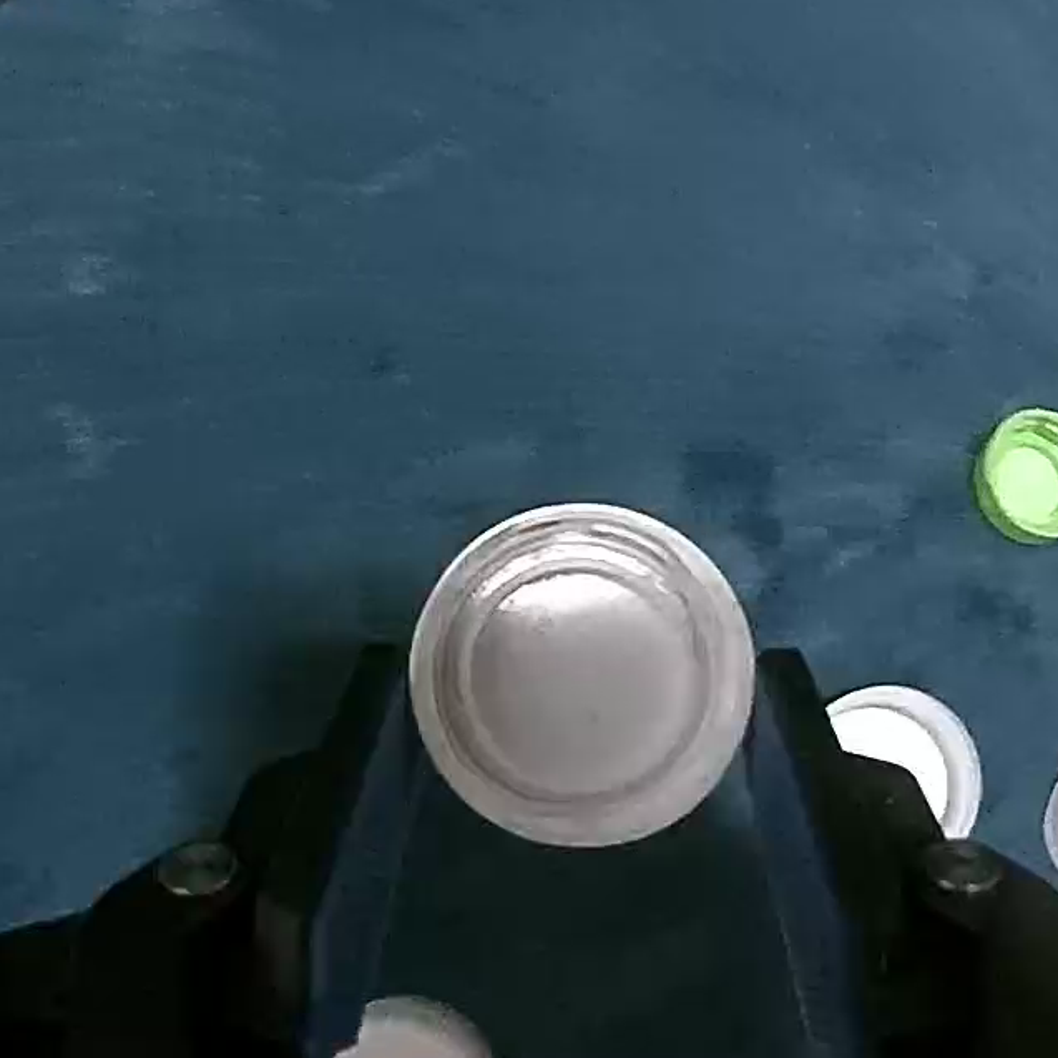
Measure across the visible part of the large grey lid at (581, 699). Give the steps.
True span ≈ 4.4 cm
Endpoints: (581, 505), (581, 847)
Span in pixels = 847 − 505 = 342 px
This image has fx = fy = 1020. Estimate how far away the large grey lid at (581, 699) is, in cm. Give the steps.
Depth = focal length × true span ÷ span in pixels = 1020 × 4.4 ÷ 342 = 13.1 cm
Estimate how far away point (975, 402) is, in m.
0.244
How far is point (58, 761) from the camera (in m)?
0.189
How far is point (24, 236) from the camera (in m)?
0.243
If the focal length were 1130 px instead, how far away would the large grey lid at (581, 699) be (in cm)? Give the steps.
Depth = focal length × true span ÷ span in pixels = 1130 × 4.4 ÷ 342 = 14.5 cm
